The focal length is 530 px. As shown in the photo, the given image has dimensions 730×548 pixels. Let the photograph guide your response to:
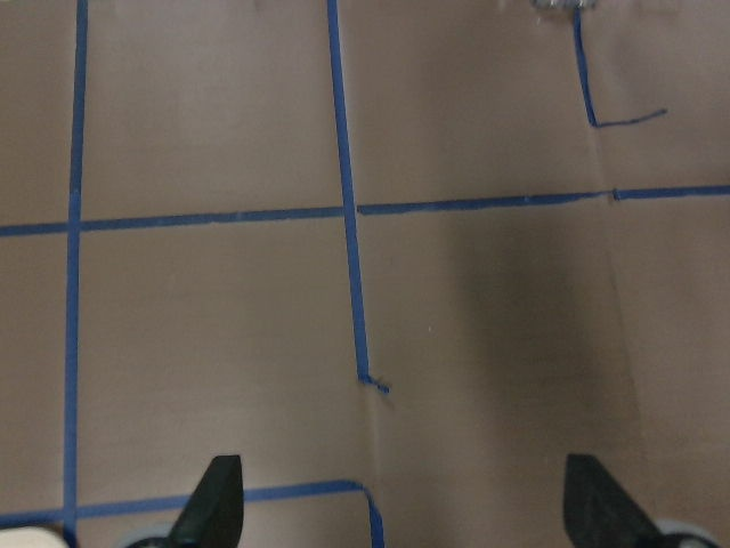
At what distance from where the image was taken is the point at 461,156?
500 mm

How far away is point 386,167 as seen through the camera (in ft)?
1.614

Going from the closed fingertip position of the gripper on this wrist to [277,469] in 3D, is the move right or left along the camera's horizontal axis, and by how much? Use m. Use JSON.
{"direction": "left", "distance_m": 0.085}

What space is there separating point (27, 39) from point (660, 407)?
2.192 ft

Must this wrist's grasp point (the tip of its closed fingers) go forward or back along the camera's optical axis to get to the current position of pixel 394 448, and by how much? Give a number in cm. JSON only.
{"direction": "forward", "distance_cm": 27.9}

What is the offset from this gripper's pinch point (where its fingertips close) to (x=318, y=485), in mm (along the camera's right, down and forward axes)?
(-52, 112, 268)

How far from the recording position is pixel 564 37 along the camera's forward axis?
537 millimetres

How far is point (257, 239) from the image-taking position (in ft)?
1.535

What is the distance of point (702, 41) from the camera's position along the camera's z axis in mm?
551

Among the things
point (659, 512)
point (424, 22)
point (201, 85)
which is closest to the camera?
point (659, 512)

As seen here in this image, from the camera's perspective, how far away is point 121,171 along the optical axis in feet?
1.549

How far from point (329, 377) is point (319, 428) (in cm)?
4.2

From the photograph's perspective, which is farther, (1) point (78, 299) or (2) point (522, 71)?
(2) point (522, 71)

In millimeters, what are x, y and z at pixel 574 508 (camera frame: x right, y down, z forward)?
(55, 61, 140)

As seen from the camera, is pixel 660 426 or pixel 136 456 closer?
pixel 136 456

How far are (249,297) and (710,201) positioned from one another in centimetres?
44.6

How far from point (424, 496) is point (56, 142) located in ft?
1.461

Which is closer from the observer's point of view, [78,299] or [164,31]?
[78,299]

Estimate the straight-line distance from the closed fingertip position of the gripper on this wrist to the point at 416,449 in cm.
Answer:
29.5

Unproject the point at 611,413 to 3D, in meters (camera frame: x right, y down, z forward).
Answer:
(0.212, 0.119, 0.459)

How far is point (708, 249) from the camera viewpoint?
499 millimetres

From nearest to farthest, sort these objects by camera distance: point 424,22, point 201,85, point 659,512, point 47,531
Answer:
1. point 47,531
2. point 659,512
3. point 201,85
4. point 424,22

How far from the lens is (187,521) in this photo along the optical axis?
0.366ft

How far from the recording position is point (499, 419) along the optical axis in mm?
451

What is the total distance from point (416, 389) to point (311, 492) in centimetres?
11.9

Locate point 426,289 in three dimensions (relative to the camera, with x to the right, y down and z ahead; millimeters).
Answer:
(52, 12, 470)

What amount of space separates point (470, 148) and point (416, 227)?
9.6 cm
